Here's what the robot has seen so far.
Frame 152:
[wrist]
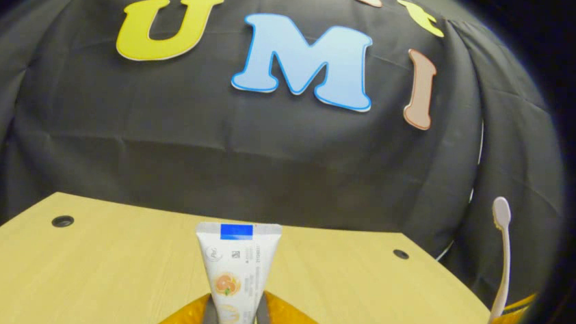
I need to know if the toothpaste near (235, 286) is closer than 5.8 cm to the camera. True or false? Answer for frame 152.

false

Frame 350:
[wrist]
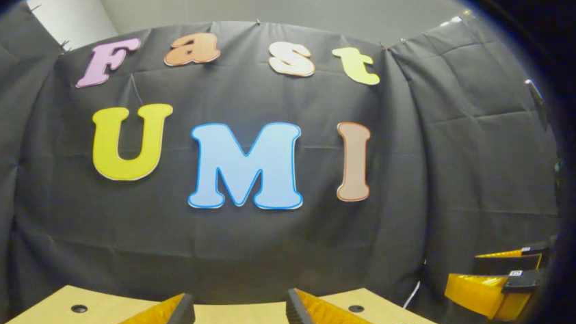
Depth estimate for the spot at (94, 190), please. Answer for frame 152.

45.1 cm

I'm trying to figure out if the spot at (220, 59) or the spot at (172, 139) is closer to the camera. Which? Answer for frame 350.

the spot at (172, 139)

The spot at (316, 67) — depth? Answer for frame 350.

78.2 cm

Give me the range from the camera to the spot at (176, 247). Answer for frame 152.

34.1 cm

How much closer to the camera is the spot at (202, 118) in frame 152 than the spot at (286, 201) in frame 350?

13.5 cm

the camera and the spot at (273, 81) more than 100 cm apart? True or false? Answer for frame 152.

false

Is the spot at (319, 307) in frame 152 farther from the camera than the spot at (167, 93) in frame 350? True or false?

false

